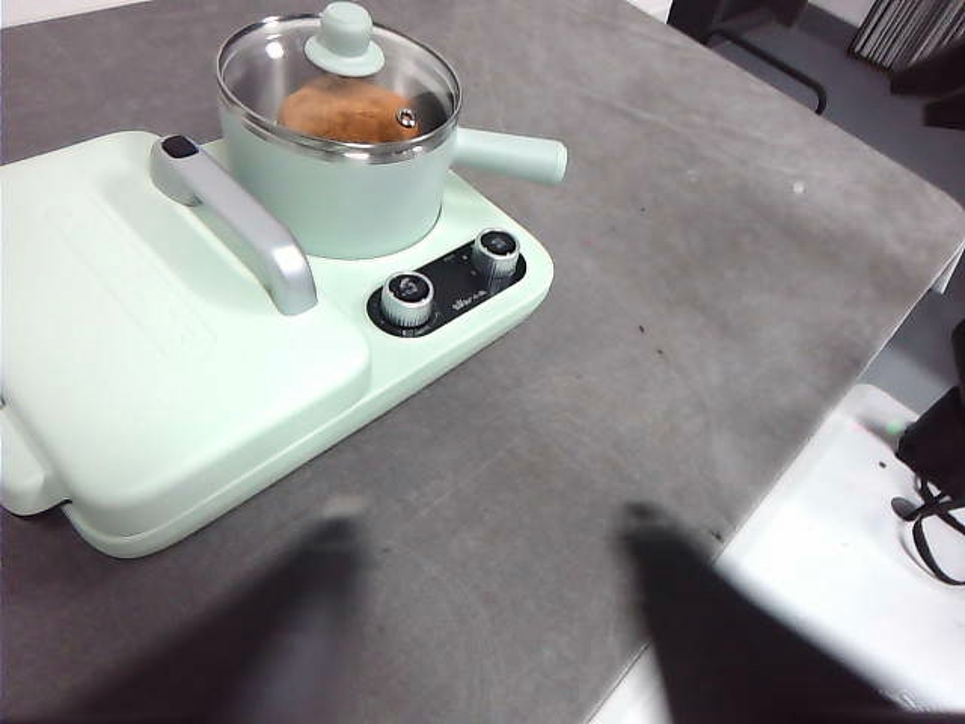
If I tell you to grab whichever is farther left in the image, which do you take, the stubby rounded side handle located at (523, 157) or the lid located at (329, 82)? the lid
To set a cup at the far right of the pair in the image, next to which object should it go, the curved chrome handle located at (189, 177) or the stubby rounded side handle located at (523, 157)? the stubby rounded side handle
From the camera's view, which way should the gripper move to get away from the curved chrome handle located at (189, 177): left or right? right
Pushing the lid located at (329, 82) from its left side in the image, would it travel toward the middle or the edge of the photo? the middle
